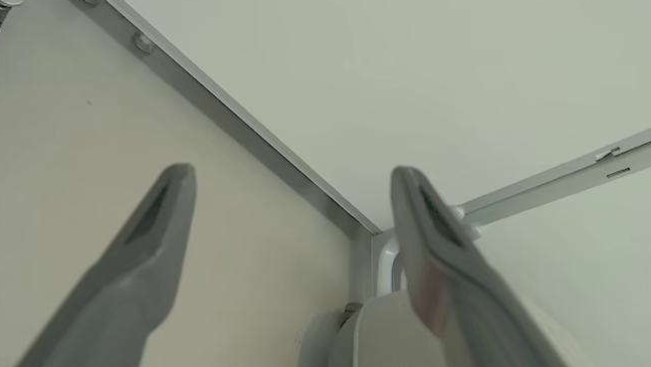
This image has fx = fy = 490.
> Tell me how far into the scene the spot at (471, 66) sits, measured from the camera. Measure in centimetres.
I'd say 69 centimetres.
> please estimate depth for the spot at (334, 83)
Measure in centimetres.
About 72 centimetres from the camera.
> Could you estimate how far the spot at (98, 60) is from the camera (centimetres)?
66 centimetres from the camera.
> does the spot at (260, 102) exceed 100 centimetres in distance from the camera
No
